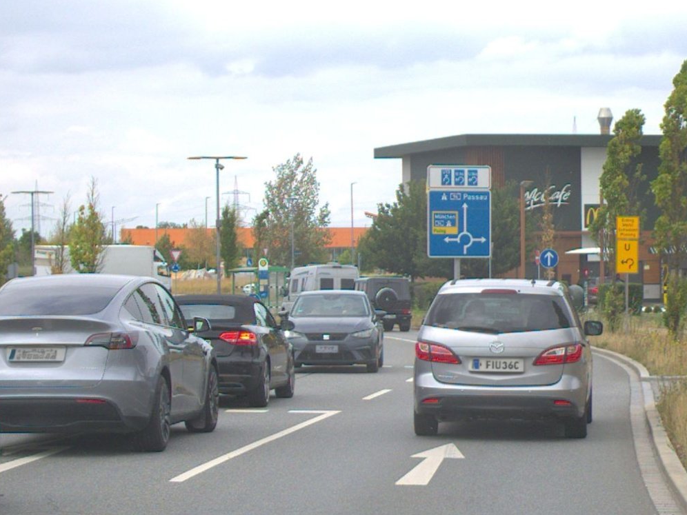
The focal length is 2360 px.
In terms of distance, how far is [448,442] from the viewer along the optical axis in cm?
2278

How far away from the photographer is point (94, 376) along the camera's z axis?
20584 mm

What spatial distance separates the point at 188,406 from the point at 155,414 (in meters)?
0.80

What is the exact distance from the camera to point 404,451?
2168cm

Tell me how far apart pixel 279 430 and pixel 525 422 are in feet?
9.46

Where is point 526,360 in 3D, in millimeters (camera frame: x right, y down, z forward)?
(1752, 985, 22592)

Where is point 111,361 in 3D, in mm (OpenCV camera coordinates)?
(-2027, 904, 20649)

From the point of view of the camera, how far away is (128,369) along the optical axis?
20.7 m

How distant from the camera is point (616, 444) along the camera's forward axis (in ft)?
75.9

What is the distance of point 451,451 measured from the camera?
70.7 feet

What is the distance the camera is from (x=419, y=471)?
19317 millimetres

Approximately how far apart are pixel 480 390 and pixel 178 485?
5.24 meters

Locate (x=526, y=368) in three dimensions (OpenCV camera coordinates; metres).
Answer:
(1.76, 1.06, 22.68)

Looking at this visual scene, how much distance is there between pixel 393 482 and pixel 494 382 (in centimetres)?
447

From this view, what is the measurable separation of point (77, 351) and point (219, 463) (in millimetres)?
1614

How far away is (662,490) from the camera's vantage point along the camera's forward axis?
58.2 ft

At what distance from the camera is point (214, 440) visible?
2316 cm

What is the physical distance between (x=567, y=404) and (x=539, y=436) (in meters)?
1.98
